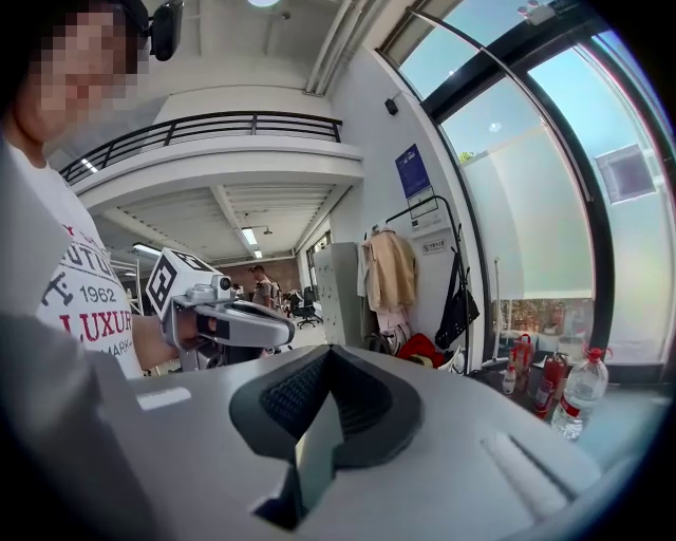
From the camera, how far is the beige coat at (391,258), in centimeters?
About 144.9 cm

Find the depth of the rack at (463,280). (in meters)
About 0.873 m

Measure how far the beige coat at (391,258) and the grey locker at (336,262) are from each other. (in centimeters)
About 101.3 cm

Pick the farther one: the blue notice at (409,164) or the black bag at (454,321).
The blue notice

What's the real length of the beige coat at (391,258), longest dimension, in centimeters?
About 74.3 cm

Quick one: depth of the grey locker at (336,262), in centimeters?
About 232.1 cm

